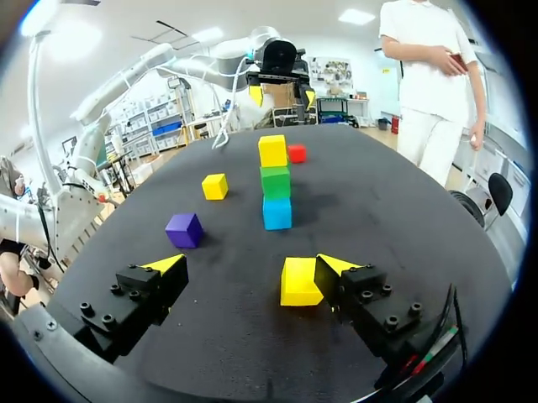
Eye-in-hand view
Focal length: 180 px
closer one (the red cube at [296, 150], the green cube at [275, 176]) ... the green cube
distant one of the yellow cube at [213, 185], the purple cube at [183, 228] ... the yellow cube
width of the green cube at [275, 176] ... 3 centimeters
